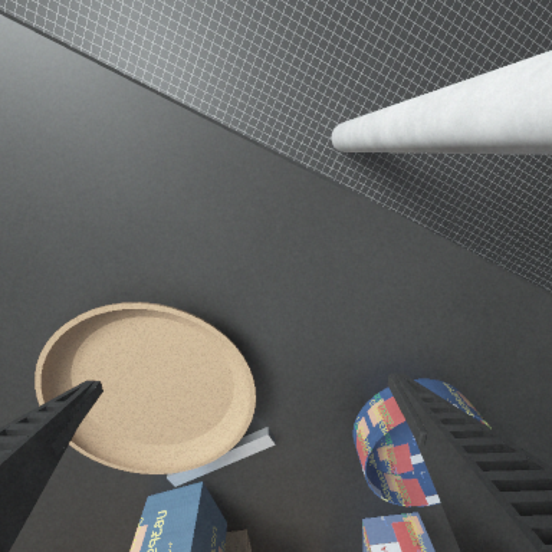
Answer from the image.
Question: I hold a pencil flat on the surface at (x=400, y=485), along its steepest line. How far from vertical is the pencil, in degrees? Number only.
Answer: 0

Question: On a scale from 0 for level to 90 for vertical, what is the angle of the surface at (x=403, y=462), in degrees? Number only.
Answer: 0

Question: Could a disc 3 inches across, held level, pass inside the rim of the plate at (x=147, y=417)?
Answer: yes

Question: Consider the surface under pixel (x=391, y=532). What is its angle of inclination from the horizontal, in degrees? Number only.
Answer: 90

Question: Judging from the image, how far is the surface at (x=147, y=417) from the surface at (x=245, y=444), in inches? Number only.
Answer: 3

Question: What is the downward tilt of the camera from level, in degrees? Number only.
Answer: 68

